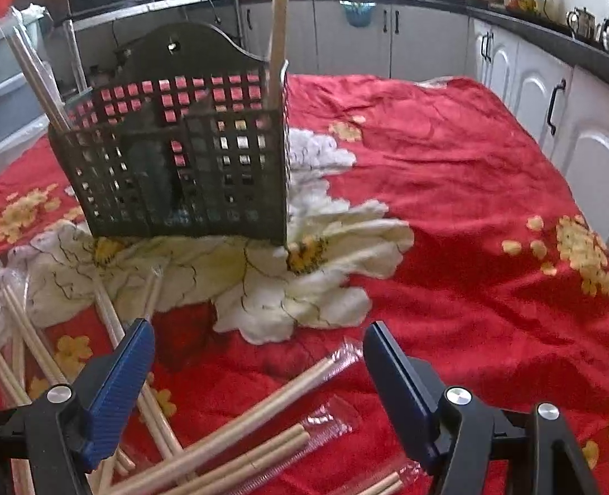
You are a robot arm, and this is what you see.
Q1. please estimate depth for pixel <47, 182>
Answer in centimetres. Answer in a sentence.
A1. Pixel <47, 182> has a depth from the camera of 33.1 cm.

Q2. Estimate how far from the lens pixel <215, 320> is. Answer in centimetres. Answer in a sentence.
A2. Pixel <215, 320> lies at roughly 20.0 cm from the camera.

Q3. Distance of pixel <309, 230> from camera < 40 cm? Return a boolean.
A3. True

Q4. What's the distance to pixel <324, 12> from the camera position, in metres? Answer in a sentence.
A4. The z-distance from the camera to pixel <324, 12> is 1.476 m.

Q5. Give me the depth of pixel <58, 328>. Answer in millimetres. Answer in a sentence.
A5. Pixel <58, 328> appears at a camera distance of 185 mm.

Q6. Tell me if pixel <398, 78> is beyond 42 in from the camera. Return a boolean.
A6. True

